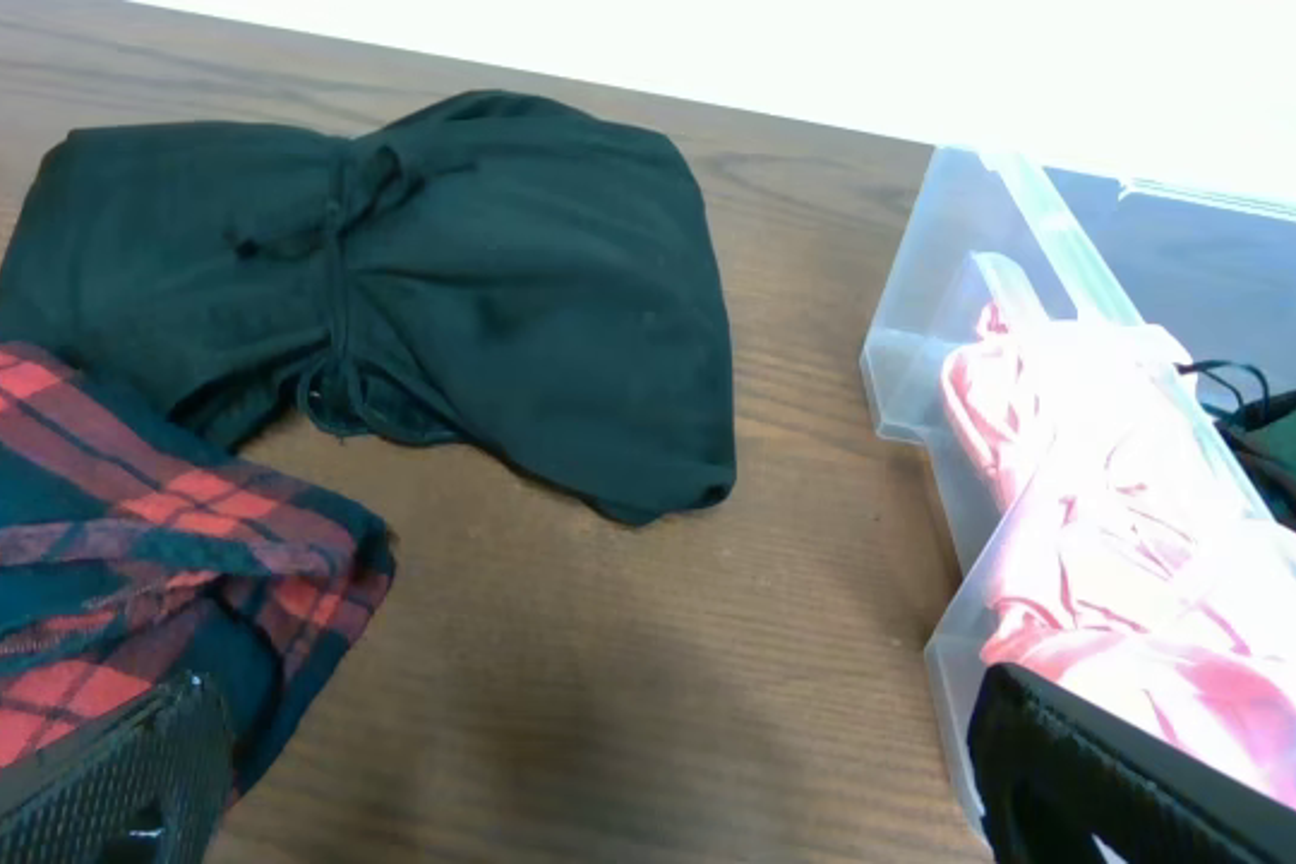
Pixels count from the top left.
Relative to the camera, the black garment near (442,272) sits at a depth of 283 mm.
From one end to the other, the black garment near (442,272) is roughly 304 mm.
